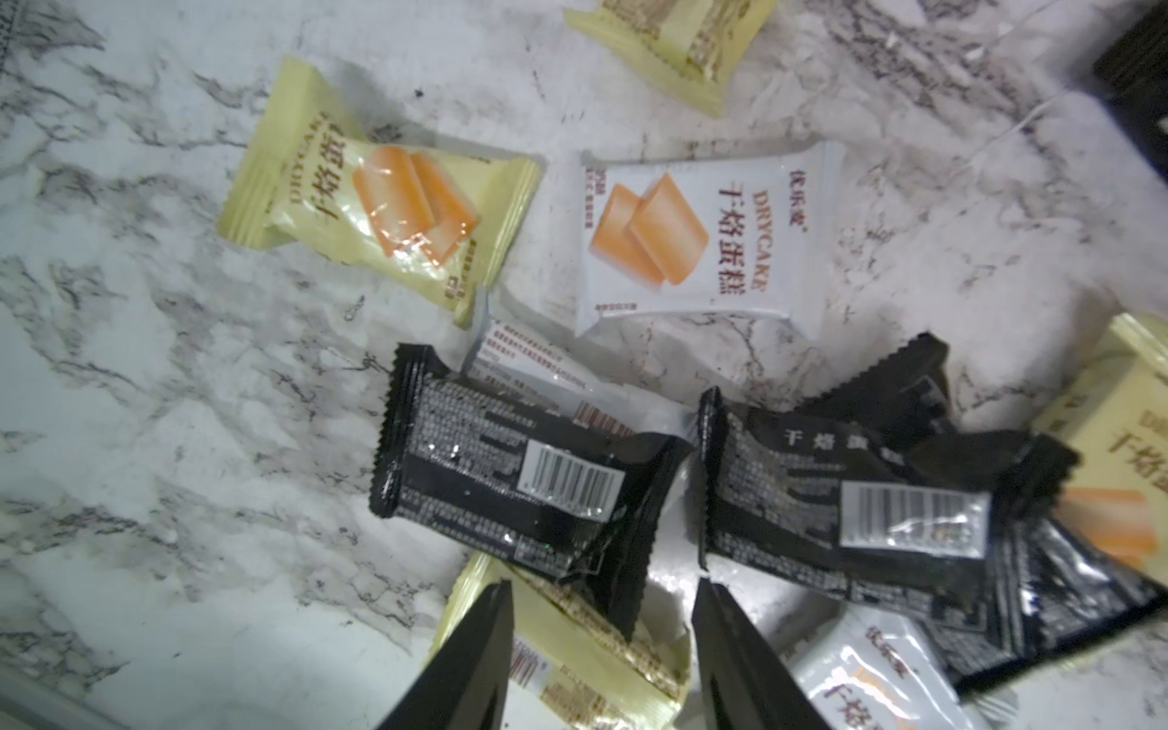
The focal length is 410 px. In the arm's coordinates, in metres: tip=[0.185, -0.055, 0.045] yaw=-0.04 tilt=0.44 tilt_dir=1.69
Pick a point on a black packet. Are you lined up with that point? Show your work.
Black packet: at (517, 499)
Spot straight below the gripper: (602, 565)
Offset right in the picture ≈ -0.023 m
Offset up in the picture ≈ 0.017 m
Picture right, in the arm's axes = (cos(yaw), sin(yaw)) = (cos(-0.04), sin(-0.04)) = (0.999, -0.040)
Picture up, in the arm's axes = (-sin(yaw), cos(yaw)) = (0.040, 0.999)
Move = offset right × picture right + offset up × picture up = -0.023 × (0.999, -0.040) + 0.017 × (0.040, 0.999) = (-0.022, 0.018) m
New position = tip + move = (0.185, -0.055) + (-0.022, 0.018) = (0.163, -0.037) m
Distance to move = √((-0.022)² + 0.018²) = 0.028 m
Lined up (within 0.02 m)? 0.028 ≥ 0.02, so no
